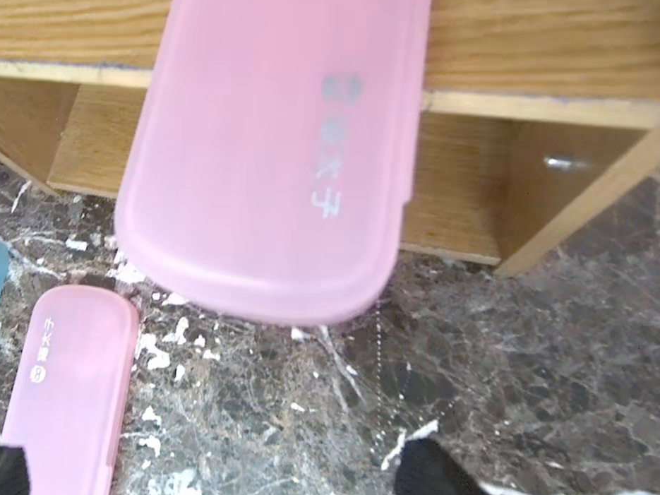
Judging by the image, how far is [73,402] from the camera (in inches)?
10.68

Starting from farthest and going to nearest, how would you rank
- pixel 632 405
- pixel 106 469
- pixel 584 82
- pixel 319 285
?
1. pixel 632 405
2. pixel 106 469
3. pixel 584 82
4. pixel 319 285

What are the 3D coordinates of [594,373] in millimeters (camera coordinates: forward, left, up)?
(299, -130, -59)

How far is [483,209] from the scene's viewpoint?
0.300m

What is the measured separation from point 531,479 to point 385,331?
0.093 metres

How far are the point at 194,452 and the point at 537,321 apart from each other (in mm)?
206

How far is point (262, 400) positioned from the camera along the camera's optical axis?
0.292 metres

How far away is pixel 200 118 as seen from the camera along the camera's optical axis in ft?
0.409

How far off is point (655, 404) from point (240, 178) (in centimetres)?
26.4

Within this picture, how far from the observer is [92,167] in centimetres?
31.2

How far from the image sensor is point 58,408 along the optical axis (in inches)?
10.63

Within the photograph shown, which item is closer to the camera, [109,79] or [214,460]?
[109,79]

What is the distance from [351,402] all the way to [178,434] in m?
0.105

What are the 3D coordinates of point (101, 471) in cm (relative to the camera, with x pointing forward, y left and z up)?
(26.3, 13.3, -12.3)

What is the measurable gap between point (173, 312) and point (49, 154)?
145 mm

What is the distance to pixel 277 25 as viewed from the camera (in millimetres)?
132

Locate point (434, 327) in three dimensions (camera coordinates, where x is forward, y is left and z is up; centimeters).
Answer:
(30.5, -5.5, -4.2)

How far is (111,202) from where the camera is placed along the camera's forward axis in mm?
330

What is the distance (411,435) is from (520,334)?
0.262 feet

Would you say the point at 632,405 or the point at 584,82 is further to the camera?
the point at 632,405

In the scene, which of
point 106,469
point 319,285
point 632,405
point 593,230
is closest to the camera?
point 319,285

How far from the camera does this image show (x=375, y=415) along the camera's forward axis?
0.292 meters

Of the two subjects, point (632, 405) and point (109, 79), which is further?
point (632, 405)
